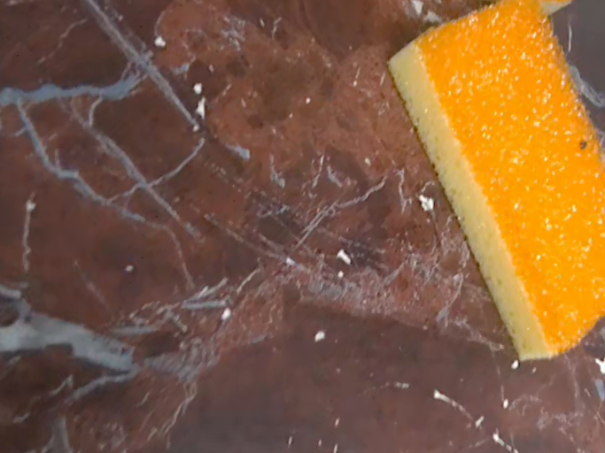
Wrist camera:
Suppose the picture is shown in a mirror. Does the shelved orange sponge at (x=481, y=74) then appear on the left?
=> yes
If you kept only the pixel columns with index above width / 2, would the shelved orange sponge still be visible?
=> yes
